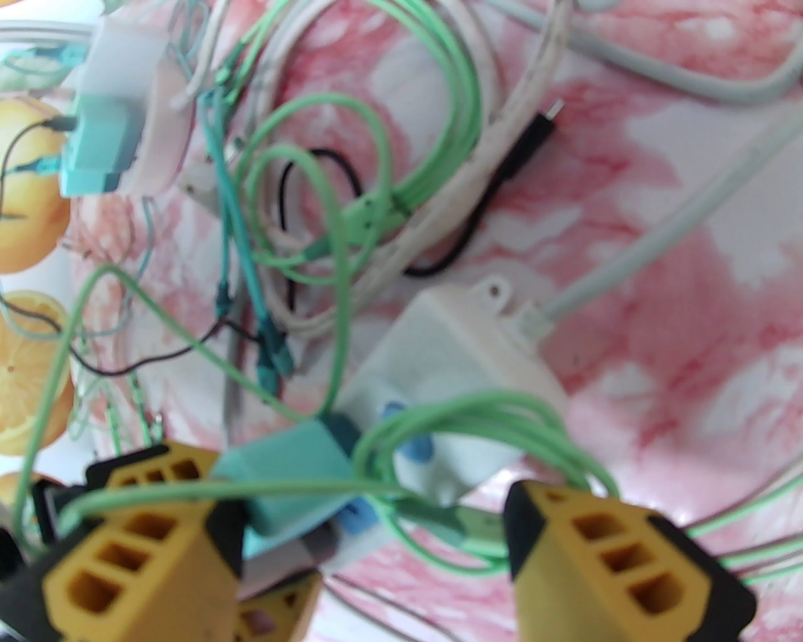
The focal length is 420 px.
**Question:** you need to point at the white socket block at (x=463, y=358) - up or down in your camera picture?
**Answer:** up

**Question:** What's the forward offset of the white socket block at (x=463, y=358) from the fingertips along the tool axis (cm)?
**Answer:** ~2.4 centimetres

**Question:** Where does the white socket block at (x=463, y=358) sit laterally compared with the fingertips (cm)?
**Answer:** 1.9 centimetres right

